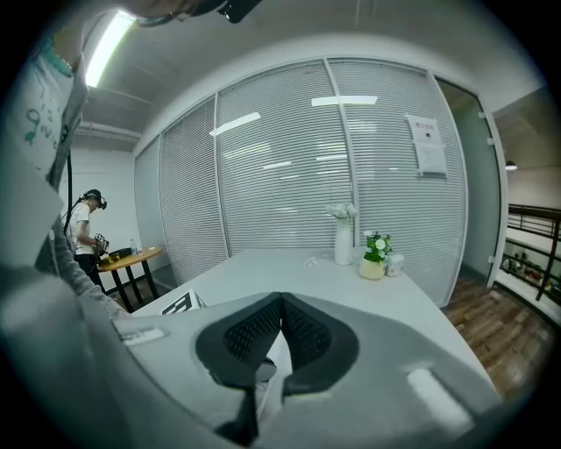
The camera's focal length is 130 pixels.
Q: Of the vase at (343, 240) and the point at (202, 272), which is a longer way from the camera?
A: The point at (202, 272).
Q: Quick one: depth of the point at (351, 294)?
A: ~399 mm.
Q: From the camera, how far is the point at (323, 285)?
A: ~483 mm.
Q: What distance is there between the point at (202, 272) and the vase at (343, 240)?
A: ~1504 mm.
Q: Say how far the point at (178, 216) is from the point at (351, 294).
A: ~1775 mm.
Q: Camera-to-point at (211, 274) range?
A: ~653 mm.
